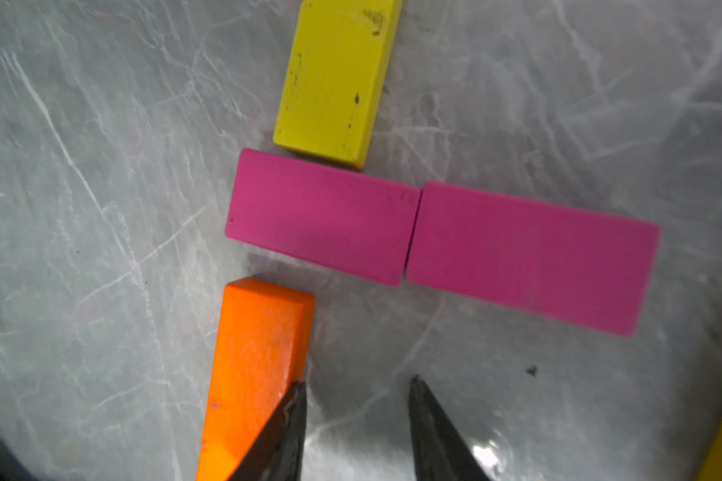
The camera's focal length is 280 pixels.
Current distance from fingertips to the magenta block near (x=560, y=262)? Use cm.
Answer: 7.5
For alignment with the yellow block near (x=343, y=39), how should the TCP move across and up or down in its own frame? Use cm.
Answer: left: 0.2, up: 10.1
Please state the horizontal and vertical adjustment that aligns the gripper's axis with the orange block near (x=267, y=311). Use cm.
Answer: left: 2.6, up: 2.9
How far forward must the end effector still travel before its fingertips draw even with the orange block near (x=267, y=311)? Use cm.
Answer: 0.8
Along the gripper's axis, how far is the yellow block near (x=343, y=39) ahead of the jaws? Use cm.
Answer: 3.7
